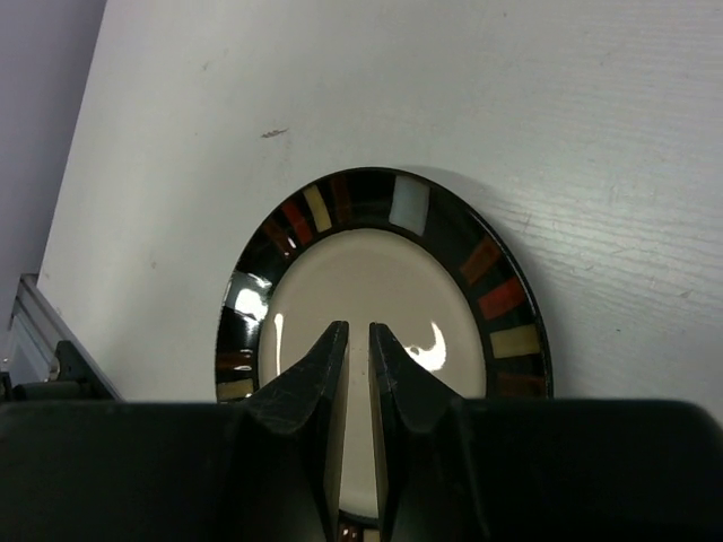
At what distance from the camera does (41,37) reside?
56.4 cm

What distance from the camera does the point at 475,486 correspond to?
0.035m

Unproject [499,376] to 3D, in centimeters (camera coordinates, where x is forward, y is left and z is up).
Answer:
(19.4, -6.2, -4.7)

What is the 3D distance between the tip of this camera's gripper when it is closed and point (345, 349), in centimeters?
2.6

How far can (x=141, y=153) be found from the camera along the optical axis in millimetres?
454

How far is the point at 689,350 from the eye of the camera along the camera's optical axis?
168 millimetres

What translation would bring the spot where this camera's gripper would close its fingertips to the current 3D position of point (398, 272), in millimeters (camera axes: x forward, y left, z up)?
(91, -22, 19)

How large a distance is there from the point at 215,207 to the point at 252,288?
0.104 metres

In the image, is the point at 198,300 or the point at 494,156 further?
the point at 198,300

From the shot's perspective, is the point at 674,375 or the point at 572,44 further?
the point at 572,44

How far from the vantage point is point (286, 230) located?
0.923 feet

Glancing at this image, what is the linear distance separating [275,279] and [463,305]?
13.1cm

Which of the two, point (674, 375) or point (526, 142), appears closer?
point (674, 375)

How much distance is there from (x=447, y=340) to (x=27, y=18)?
26.02 inches

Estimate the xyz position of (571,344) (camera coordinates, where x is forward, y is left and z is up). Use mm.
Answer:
(194, -94, -33)

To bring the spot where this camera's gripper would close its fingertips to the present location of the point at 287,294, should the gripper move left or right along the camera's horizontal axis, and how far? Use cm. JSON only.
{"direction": "left", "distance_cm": 4.5}

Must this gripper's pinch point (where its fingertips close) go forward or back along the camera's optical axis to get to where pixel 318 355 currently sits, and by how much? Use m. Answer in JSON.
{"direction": "back", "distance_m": 0.040}

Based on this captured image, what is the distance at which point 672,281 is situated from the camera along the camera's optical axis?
17.3 centimetres

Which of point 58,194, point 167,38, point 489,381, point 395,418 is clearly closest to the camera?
point 395,418

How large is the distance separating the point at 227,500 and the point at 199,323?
1.138 ft

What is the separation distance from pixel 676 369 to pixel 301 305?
0.639 feet

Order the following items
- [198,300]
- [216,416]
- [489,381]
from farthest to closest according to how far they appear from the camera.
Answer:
[198,300]
[489,381]
[216,416]

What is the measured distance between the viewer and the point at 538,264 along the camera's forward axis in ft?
0.674

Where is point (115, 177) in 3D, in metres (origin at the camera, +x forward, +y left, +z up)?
(0.485, 0.266, 0.100)

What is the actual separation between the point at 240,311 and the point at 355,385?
0.099 metres

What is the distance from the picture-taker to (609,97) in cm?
19.4

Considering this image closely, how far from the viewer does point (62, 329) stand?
1.757 feet
